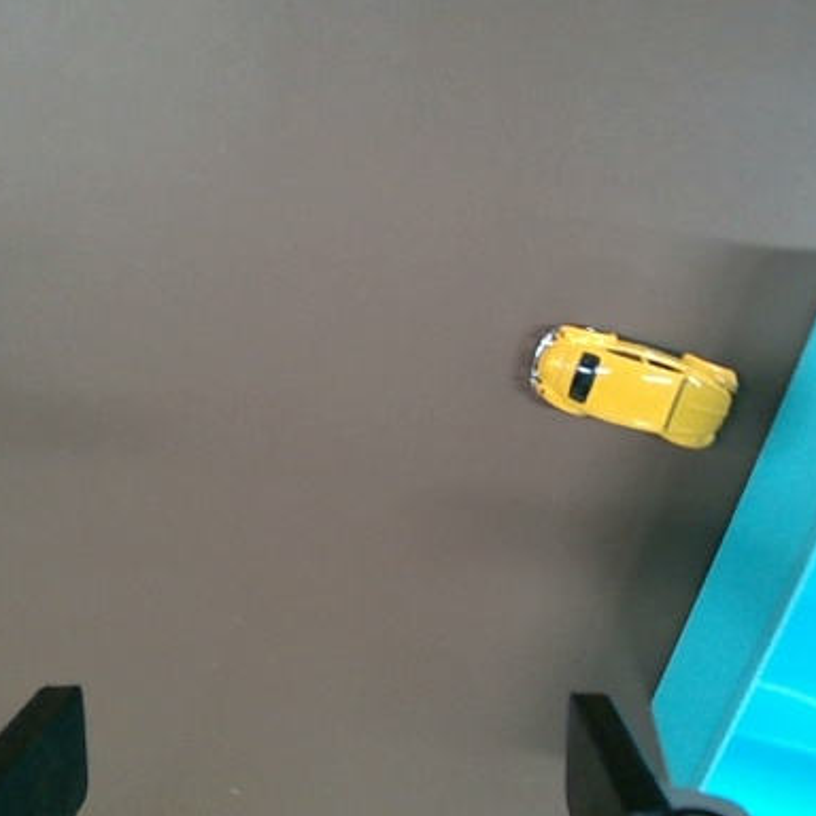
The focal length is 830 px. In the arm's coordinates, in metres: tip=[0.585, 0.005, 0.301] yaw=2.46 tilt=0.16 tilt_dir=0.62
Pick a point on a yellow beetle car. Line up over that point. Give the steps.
Yellow beetle car: pixel (606, 377)
Where the gripper would land: (386, 372)
Error right in the picture ~ 0.114 m
Error up in the picture ~ 0.005 m
Picture right, in the arm's axes = (cos(yaw), sin(yaw)) = (cos(2.46), sin(2.46)) = (-0.777, 0.630)
Picture up, in the arm's axes = (-sin(yaw), cos(yaw)) = (-0.630, -0.777)
Move = error right * picture right + error up * picture up = 0.114 * (-0.777, 0.630) + 0.005 * (-0.630, -0.777) = (-0.092, 0.068) m
Goal = tip + move = (0.585, 0.005) + (-0.092, 0.068) = (0.493, 0.073) m
Length of the move = sqrt((-0.092)**2 + 0.068**2) = 0.114 m
Lined up to begin with (within 0.02 m)? 0.114 >= 0.02, so no
